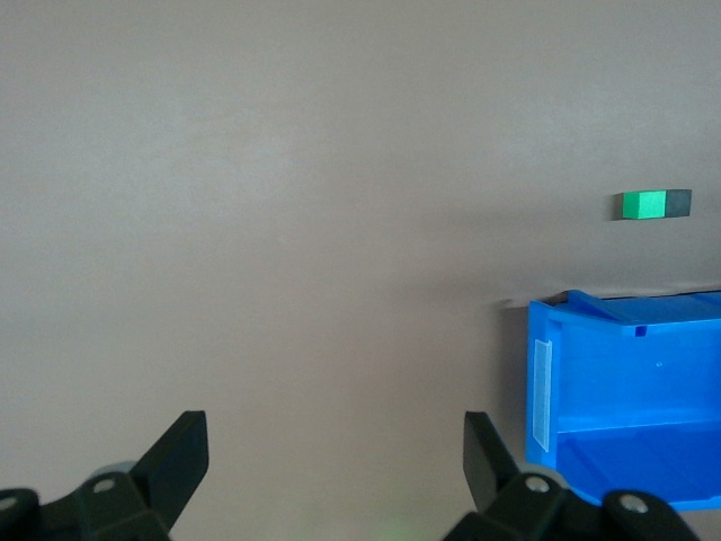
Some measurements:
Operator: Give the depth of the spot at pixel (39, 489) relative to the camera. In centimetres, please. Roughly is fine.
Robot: The range from the camera to the spot at pixel (39, 489) is 66 cm.
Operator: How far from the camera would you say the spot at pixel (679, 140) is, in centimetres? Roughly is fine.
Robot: From the lens, the spot at pixel (679, 140) is about 58 cm away.
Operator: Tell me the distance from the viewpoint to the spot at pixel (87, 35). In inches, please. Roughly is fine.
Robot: The spot at pixel (87, 35) lies at roughly 21 in from the camera.
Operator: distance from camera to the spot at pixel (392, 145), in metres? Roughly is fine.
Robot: The distance from the camera to the spot at pixel (392, 145) is 0.57 m.
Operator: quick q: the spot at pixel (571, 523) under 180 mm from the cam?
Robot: Yes.
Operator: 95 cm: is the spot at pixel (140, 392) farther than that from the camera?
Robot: No.
